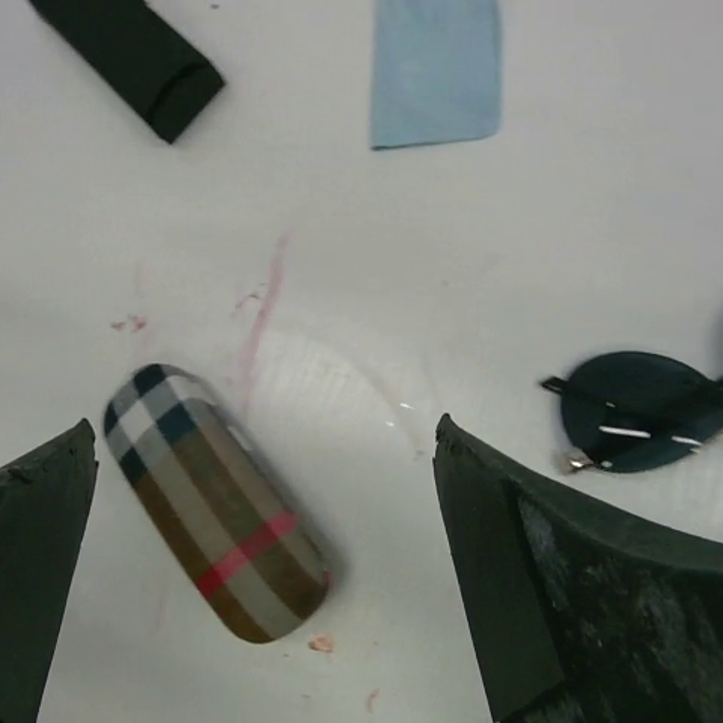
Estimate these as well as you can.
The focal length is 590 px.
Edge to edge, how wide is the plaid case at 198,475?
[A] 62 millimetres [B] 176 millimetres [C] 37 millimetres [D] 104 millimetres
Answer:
A
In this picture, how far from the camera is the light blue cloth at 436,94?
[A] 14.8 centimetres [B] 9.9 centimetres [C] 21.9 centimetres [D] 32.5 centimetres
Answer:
D
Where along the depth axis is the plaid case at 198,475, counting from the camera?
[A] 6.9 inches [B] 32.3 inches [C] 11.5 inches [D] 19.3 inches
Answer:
C
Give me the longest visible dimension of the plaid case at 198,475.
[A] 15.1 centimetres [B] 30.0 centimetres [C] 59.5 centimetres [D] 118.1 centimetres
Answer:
A
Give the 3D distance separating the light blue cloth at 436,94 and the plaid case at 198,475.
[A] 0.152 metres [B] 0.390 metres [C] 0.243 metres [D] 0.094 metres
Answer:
C
